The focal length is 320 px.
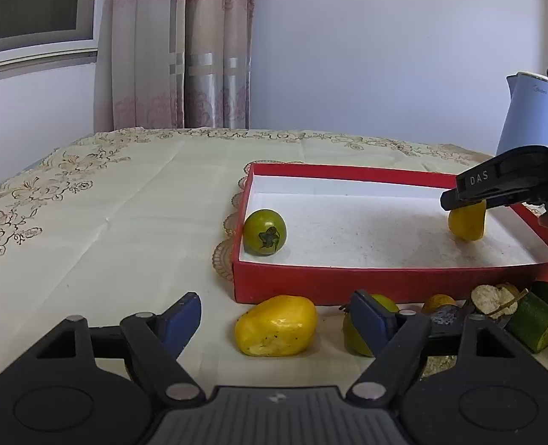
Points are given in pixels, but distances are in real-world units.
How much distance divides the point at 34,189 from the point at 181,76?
624 millimetres

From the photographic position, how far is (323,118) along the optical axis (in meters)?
1.25

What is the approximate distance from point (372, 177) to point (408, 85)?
92.8cm

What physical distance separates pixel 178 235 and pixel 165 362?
21.4 cm

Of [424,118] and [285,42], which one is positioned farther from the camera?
[285,42]

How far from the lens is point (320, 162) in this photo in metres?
0.48

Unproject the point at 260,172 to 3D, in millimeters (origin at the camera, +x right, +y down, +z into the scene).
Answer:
(-15, -55, 353)

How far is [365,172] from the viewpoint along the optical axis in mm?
358

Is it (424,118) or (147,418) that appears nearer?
(147,418)

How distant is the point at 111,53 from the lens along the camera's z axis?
0.74 metres

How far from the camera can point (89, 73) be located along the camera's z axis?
0.78 metres

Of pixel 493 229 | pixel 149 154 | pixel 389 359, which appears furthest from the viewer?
pixel 149 154

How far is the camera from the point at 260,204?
33.1 cm

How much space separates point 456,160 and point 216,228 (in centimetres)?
53.7

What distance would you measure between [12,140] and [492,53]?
156.0 cm

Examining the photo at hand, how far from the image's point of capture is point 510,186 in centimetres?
17.8

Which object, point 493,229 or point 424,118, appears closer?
point 493,229

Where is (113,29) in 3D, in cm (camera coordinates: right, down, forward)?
(-45.3, -54.4, 69.0)

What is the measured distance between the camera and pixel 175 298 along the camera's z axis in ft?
0.67

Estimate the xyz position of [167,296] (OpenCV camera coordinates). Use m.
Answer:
(-0.073, 0.050, 0.205)

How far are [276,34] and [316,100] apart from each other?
0.34 meters

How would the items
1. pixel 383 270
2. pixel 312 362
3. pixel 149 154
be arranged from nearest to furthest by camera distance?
1. pixel 312 362
2. pixel 383 270
3. pixel 149 154

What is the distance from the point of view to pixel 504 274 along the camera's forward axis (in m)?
0.19
